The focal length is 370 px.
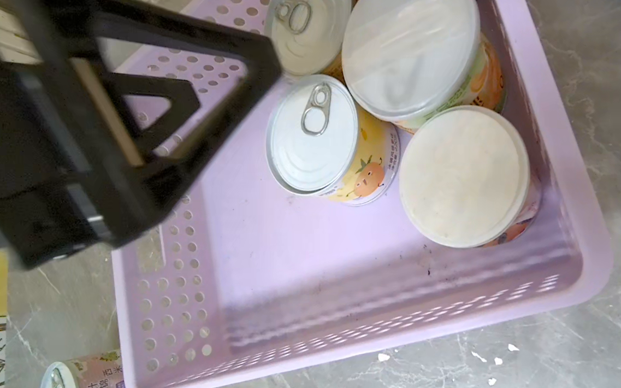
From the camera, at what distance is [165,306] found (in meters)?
0.346

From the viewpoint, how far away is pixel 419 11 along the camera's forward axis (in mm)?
184

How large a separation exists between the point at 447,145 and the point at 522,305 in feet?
0.265

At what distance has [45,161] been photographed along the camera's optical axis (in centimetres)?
14.5

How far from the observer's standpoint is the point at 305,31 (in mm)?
267

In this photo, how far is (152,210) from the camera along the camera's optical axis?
0.139 m

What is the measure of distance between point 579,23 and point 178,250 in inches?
14.31

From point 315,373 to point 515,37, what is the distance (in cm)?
26.9

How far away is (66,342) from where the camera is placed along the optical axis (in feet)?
1.836

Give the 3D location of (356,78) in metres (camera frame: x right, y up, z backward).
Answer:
(0.028, 0.061, -0.210)

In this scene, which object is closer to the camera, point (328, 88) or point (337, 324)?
point (328, 88)

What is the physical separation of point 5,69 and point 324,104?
0.150 meters

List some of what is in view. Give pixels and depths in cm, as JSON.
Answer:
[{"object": "lavender basket", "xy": [367, 292], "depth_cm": 28.1}]

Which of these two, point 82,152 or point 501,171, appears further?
point 501,171

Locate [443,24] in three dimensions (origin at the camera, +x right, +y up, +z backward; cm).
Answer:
(6.6, 7.7, -17.4)

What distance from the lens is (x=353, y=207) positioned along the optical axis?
0.978 feet

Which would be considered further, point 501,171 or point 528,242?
point 528,242

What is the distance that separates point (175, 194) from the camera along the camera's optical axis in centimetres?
14.4
